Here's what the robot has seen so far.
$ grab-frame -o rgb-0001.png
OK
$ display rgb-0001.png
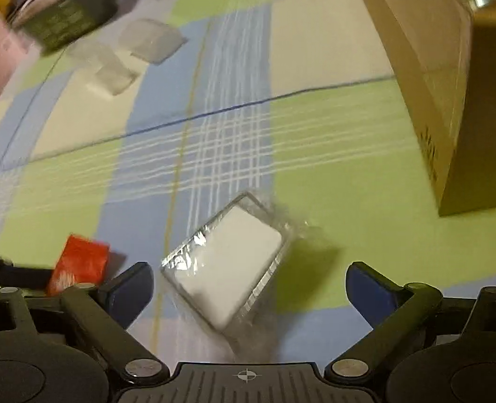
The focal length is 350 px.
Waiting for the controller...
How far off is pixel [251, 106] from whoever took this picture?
28.4 centimeters
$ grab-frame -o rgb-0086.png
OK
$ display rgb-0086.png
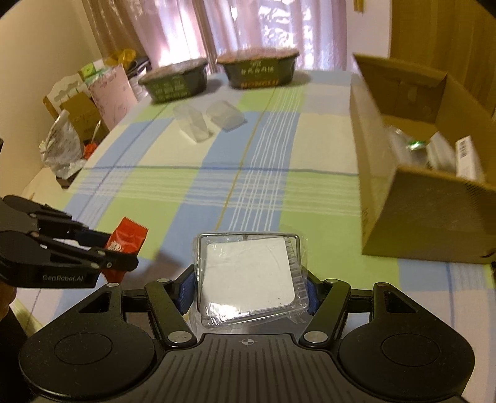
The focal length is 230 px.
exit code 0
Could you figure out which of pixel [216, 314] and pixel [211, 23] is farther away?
pixel [211, 23]
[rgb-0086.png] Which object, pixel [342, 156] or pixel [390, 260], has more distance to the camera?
pixel [342, 156]
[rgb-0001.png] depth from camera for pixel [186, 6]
43.2 centimeters
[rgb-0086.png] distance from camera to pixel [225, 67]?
48.3 centimeters
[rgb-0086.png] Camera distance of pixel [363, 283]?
21.3 centimeters
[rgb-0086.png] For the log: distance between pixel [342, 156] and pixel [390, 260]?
18.0 centimeters
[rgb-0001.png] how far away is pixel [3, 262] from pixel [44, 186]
13.8 centimeters
